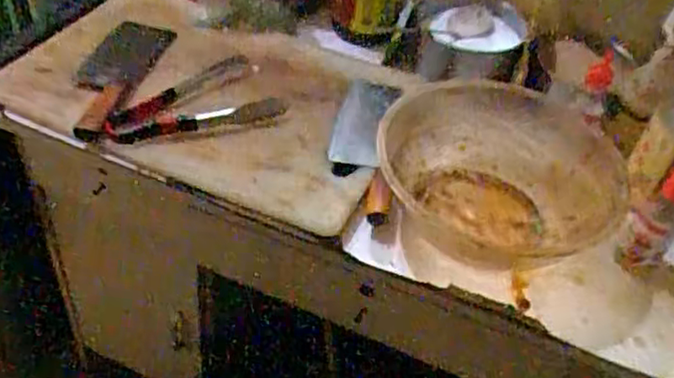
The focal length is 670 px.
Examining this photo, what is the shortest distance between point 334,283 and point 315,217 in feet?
0.34

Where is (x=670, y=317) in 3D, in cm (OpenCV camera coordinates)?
(39.0, 15.0, 78.9)

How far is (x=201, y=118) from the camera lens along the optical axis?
0.90 m

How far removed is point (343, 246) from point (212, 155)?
0.22m

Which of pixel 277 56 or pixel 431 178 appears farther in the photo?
pixel 277 56

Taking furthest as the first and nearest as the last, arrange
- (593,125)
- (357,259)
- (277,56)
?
(277,56) → (593,125) → (357,259)

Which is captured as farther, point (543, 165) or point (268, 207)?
point (543, 165)

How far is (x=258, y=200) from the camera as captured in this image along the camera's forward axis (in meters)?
0.83

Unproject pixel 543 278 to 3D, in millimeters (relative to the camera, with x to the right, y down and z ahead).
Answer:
(246, 107, 800)

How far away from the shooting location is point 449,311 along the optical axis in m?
0.82

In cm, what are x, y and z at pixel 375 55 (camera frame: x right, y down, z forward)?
(6.2, -21.5, 107.7)

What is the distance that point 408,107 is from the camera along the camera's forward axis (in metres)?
0.85

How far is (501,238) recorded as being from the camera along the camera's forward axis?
859 millimetres

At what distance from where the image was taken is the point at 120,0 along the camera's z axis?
1085 mm

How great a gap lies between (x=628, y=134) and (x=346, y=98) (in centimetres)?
39.8

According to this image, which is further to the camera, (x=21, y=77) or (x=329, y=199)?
(x=21, y=77)

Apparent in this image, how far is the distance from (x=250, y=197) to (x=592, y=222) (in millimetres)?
421

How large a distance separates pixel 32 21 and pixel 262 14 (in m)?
0.39

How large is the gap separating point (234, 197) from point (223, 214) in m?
0.04

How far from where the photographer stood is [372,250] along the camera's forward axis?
2.664ft

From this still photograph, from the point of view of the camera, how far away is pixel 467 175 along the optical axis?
3.008 ft

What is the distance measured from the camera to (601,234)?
2.669 ft

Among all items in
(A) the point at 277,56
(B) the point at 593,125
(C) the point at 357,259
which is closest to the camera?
(C) the point at 357,259
